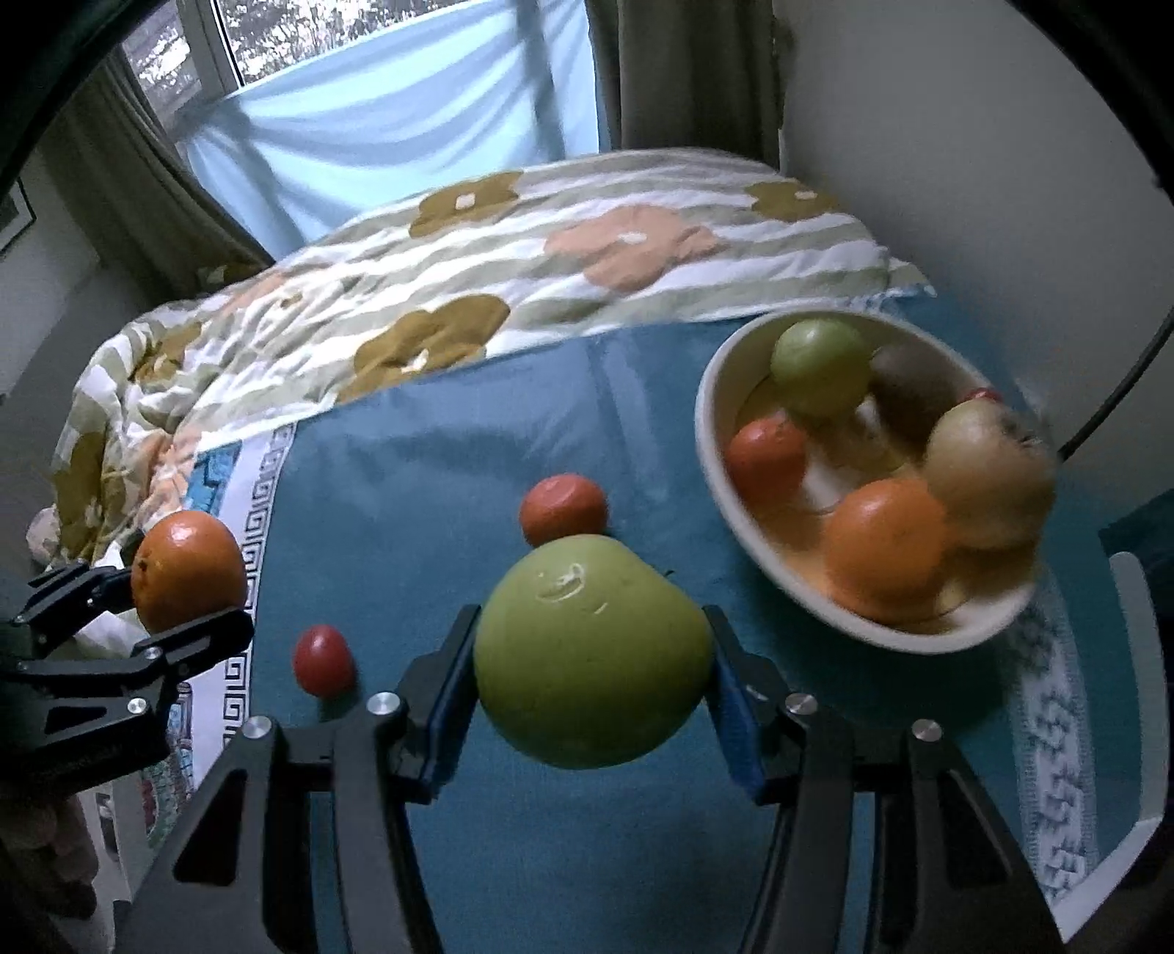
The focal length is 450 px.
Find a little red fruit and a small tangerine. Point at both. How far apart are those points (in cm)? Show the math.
Little red fruit: at (321, 659), depth: about 16.7 cm
Small tangerine: at (563, 508), depth: about 18.1 cm
Offset across the image: about 12.9 cm
Depth offset = 18.1 - 16.7 = 1.4 cm
Distance = sqrt(offset across the image^2 + depth offset^2) = sqrt(12.9^2 + 1.4^2) = 13.0 cm
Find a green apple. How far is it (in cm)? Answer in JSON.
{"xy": [591, 650], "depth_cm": 8.0}
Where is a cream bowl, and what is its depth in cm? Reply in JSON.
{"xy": [734, 507], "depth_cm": 16.6}
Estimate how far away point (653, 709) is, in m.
0.080
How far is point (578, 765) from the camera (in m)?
0.086
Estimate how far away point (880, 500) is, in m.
0.144
